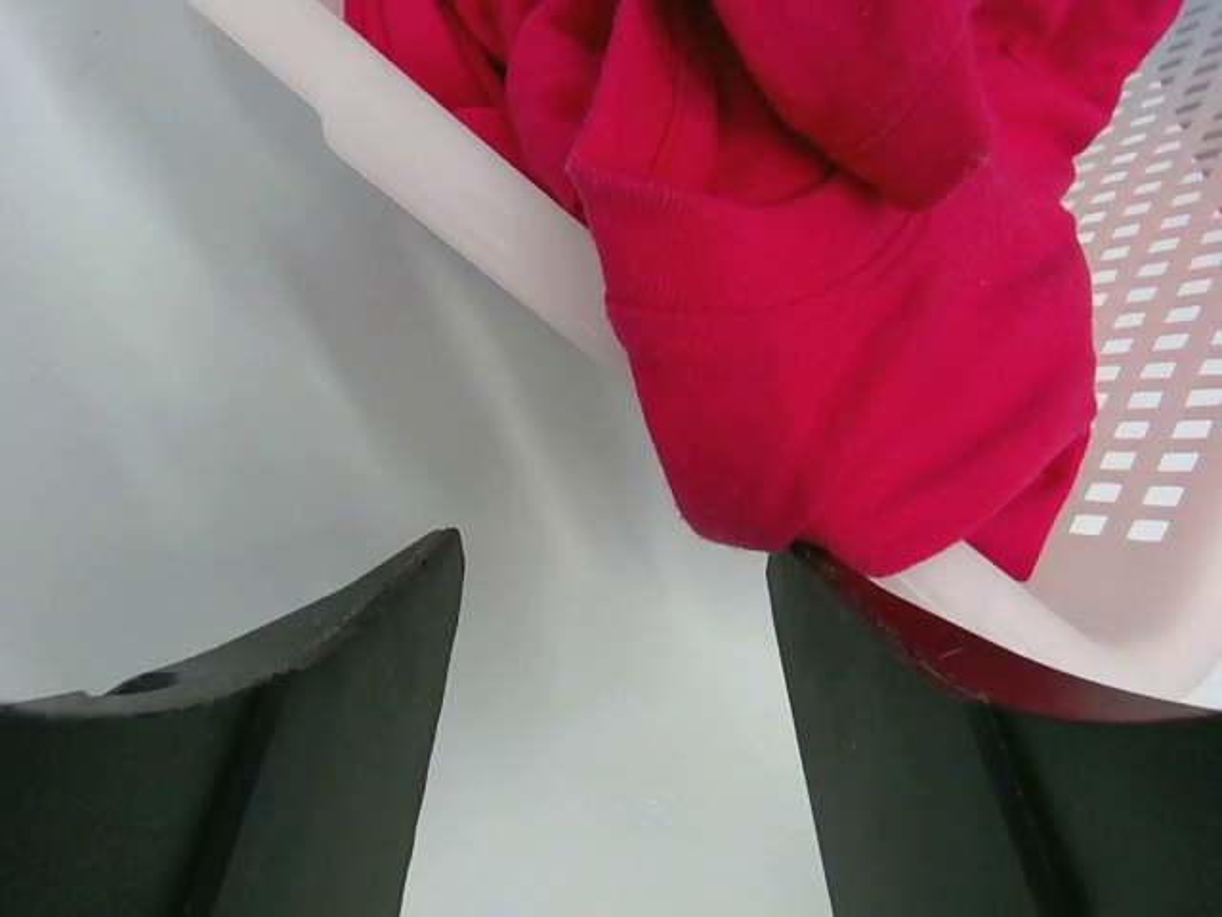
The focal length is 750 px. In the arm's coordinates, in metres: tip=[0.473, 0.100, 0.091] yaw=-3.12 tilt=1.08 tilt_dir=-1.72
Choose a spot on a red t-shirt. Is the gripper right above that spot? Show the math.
Red t-shirt: at (860, 323)
Spot straight below the gripper: (542, 560)
Offset right in the image ~ 0.031 m
Offset up in the image ~ 0.035 m
Image right, in the arm's axes = (cos(yaw), sin(yaw)) = (cos(-3.12), sin(-3.12)) = (-1.000, -0.022)
Image up, in the arm's axes = (-sin(yaw), cos(yaw)) = (0.022, -1.000)
Move = offset right * image right + offset up * image up = 0.031 * (-1.000, -0.022) + 0.035 * (0.022, -1.000) = (-0.030, -0.036) m
New position = tip + move = (0.473, 0.100) + (-0.030, -0.036) = (0.443, 0.064) m
Distance to move = sqrt((-0.030)**2 + (-0.036)**2) = 0.047 m
Lined up (within 0.02 m)? 0.047 >= 0.02, so no
